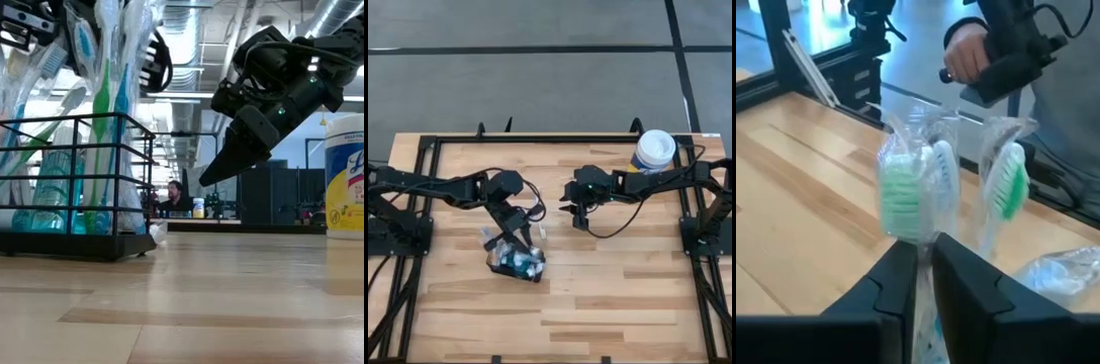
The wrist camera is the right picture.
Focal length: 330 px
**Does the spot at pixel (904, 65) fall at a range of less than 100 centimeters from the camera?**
No.

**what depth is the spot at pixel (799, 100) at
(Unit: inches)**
It's 22.6 inches away.

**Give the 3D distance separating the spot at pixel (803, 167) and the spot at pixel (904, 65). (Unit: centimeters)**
They're about 288.0 centimeters apart.

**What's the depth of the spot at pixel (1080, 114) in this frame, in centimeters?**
About 71.3 centimeters from the camera.

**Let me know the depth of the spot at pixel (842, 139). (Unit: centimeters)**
Depth: 48.3 centimeters.

